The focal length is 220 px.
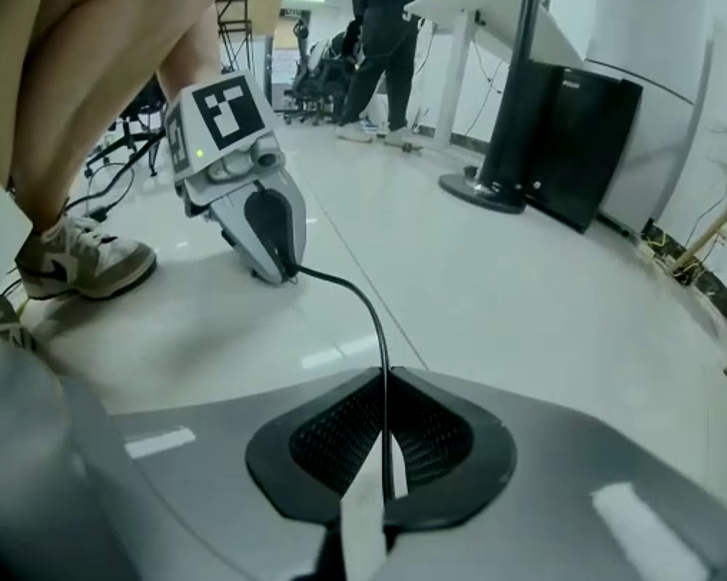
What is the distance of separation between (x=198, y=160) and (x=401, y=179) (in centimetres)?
59.4

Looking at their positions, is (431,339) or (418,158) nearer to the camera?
(431,339)

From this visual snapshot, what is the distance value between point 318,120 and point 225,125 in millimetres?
2561

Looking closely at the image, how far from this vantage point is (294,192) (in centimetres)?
22.1

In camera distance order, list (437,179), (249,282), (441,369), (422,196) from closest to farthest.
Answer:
(441,369)
(249,282)
(422,196)
(437,179)

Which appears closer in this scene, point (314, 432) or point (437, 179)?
point (314, 432)

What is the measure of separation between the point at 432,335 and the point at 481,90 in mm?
2333

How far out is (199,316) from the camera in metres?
0.203

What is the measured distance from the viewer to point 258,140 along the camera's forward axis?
159 mm

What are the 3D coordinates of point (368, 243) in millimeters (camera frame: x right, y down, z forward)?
(7, -72, 328)

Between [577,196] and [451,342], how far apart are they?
70.7 cm

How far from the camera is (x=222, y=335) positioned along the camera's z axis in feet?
0.629

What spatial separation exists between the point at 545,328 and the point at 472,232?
237 mm

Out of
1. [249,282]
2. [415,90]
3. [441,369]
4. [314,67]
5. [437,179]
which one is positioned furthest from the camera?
[415,90]

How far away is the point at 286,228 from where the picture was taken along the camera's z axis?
230 millimetres

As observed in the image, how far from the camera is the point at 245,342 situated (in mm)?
190

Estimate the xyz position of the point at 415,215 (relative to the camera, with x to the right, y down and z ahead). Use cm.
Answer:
(10.7, -15.5, 41.9)

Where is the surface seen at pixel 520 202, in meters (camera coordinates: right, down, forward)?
(0.473, -0.259, 0.518)

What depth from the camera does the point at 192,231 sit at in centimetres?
31.5

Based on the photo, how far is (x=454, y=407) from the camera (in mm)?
73

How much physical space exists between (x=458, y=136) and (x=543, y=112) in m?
1.737

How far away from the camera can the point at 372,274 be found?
0.277 m

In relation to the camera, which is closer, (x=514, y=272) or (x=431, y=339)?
(x=431, y=339)
